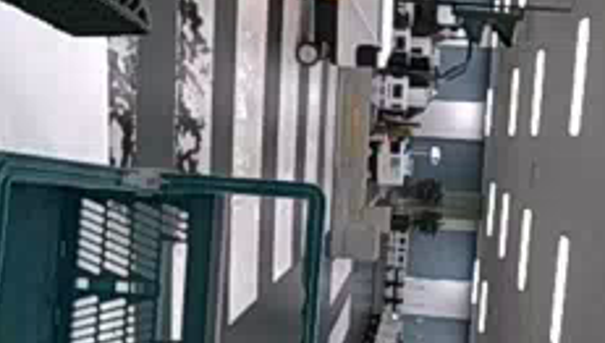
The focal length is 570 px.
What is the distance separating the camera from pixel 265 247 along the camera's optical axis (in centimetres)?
396.5

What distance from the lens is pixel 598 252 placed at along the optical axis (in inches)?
192.41

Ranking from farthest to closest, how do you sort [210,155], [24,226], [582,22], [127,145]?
1. [582,22]
2. [210,155]
3. [127,145]
4. [24,226]

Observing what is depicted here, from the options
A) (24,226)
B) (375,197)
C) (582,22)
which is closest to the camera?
(24,226)

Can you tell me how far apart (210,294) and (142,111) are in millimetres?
1817

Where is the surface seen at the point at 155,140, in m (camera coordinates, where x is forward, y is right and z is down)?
(2.320, -0.569, -0.121)

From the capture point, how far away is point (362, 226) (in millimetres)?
6873

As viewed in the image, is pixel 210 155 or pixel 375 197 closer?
pixel 210 155

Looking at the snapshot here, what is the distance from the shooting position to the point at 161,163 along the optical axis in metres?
2.380

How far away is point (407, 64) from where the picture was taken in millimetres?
9108

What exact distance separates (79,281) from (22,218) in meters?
0.081

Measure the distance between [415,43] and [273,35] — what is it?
20.764ft

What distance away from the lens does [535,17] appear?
8.602 meters

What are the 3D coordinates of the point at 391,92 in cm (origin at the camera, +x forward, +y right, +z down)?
(903.8, 144.2, -125.0)

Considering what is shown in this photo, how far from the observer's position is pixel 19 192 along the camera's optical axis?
484mm

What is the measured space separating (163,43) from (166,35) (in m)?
0.037

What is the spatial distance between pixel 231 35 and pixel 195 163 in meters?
0.776

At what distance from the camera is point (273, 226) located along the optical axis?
4087mm

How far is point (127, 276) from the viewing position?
52.4 centimetres

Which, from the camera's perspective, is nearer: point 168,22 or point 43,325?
point 43,325

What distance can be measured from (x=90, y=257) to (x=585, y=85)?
6159 millimetres

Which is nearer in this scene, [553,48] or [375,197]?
[553,48]

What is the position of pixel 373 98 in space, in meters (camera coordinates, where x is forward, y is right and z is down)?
(8.950, 1.136, -1.151)
